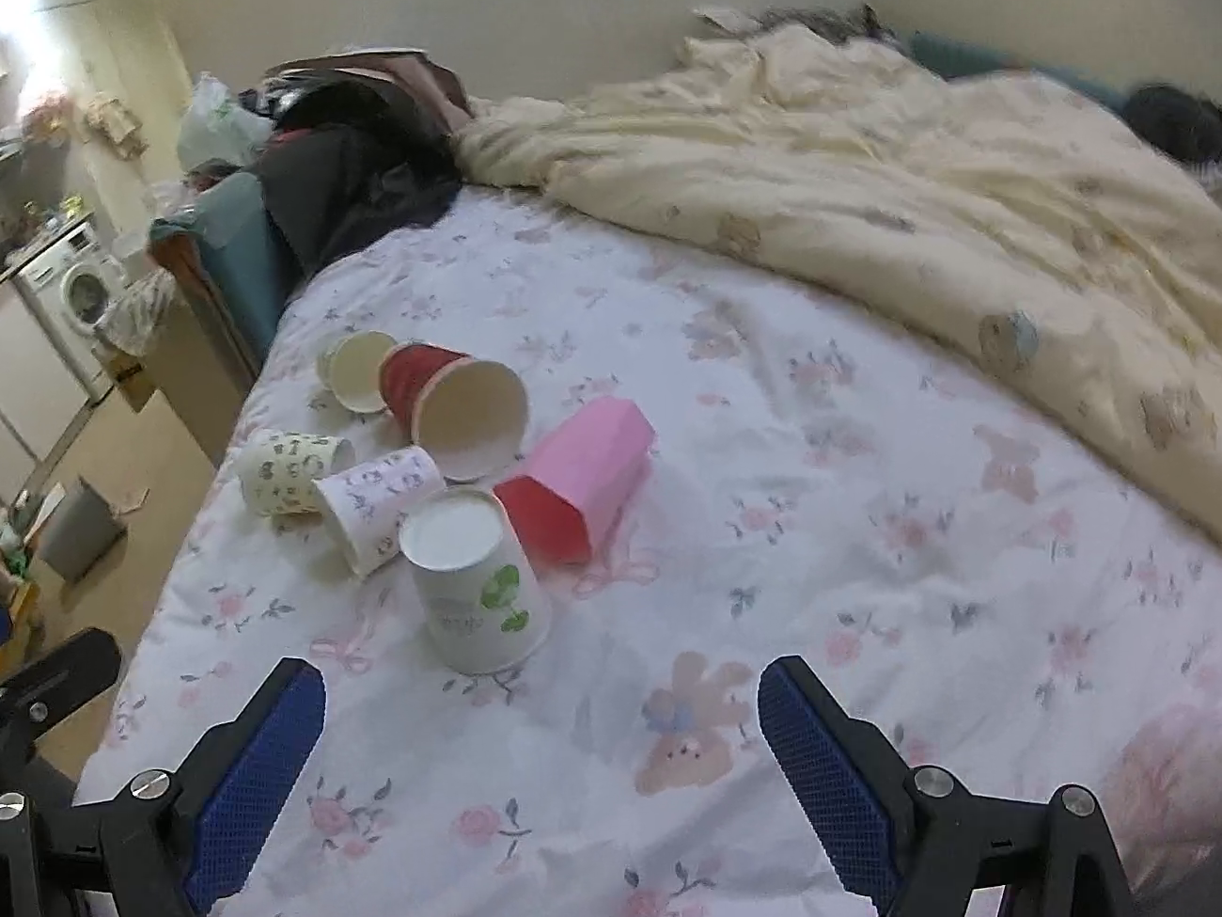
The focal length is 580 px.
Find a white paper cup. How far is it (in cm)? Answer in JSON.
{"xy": [482, 598], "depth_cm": 26.8}
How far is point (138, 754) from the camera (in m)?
0.265
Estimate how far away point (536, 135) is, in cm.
78.9
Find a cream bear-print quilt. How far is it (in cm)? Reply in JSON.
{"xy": [566, 865], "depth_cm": 21.1}
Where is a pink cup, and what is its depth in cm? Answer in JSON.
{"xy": [587, 466], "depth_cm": 31.9}
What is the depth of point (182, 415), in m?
0.984
